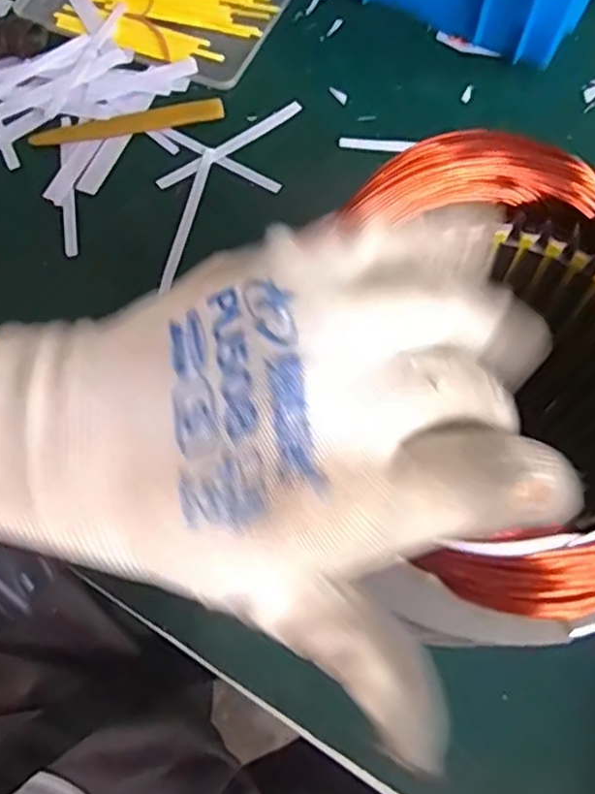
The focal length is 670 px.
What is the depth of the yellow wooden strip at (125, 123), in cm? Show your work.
Edges: (29, 141), (224, 108)
Real size ≈ 13.3 cm
Size in the image = √((224 - 29)² + (141 - 108)²) = 198 px
Depth = focal length × real size / size in the image = 670 × 13.3 / 198 = 45.0 cm
